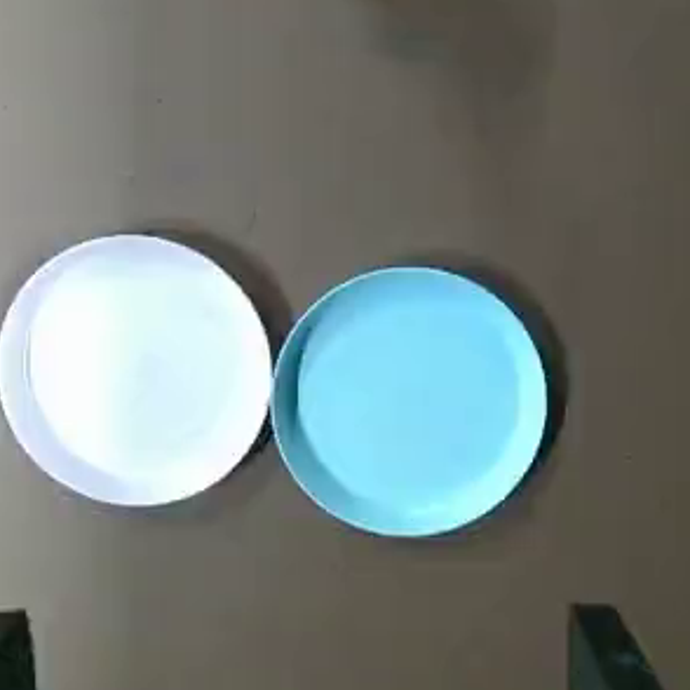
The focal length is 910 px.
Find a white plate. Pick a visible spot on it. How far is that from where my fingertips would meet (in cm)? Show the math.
Where the fingertips would meet: at (307, 615), depth ≈ 15.6 cm
White plate: at (132, 364), depth ≈ 61.7 cm
Forward = object depth - fingertip depth = 61.7 - 15.6 = 46.1 cm
Right of the fingertips ≈ -14.4 cm
Down from the fingertips ≈ -0.9 cm
Straight-line distance = √(forward² + right² + down²) = √(46.1² + (-14.4)² + (-0.9)²) = 48.3 cm
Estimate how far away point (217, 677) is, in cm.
65.2
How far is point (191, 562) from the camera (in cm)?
64.1
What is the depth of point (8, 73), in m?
0.598
